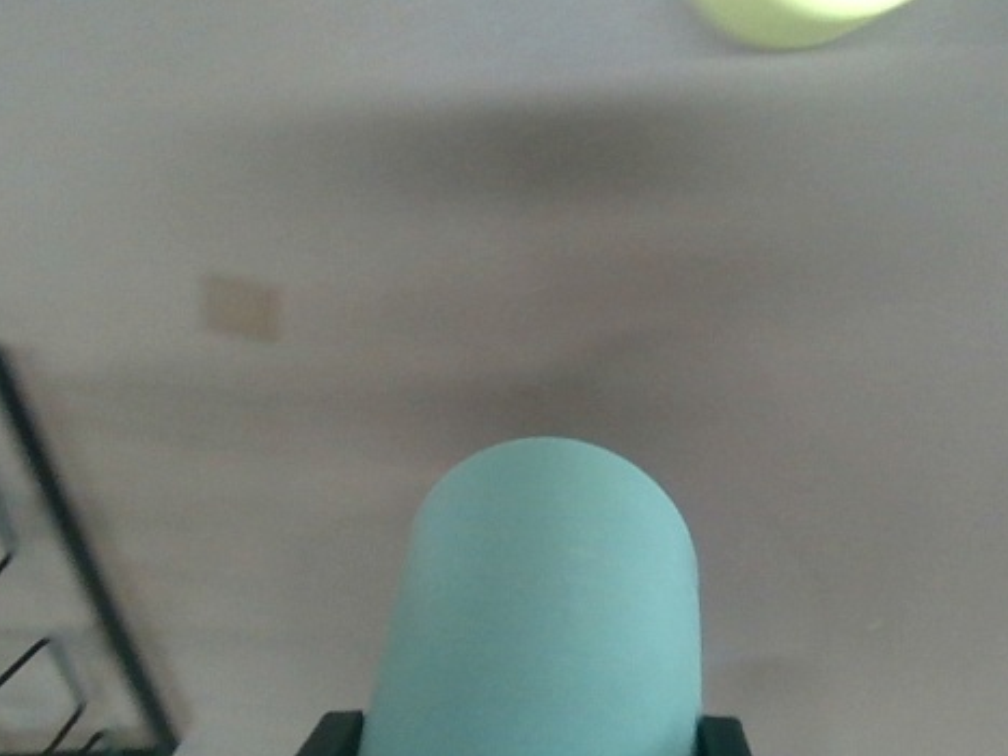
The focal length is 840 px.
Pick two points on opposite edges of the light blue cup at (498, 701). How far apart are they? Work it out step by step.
Physical size ≈ 5.5 cm
Edge pixels: (374, 700), (699, 704)
Apparent size = sqrt((699 - 374)^2 + (704 - 700)^2) = 325 px
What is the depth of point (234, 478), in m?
0.352
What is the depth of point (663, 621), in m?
0.148
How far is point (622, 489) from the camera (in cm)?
16.9
